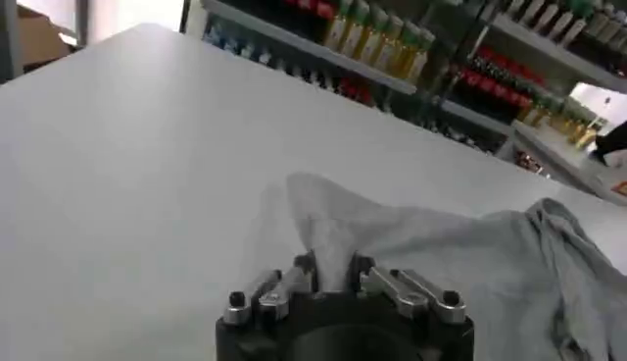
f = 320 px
Please give distance of pixel (391, 42) from pixel (374, 48).
[A] 0.066 metres
[B] 0.046 metres
[C] 0.032 metres
[D] 0.096 metres
Answer:
[A]
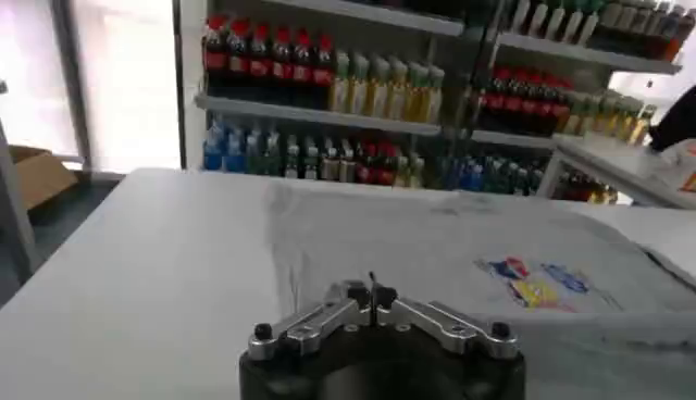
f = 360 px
Please give distance of pixel (494, 263) from pixel (414, 211).
[A] 0.304 metres
[B] 0.144 metres
[C] 0.642 metres
[D] 1.353 metres
Answer:
[B]
